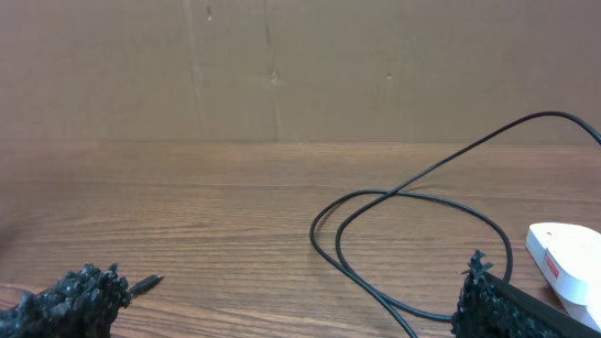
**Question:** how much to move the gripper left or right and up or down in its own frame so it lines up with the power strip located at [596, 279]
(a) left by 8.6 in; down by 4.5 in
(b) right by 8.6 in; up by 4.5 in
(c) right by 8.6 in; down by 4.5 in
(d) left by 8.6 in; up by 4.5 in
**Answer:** c

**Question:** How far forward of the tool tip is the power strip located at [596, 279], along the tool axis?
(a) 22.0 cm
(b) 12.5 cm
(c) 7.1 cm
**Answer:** b

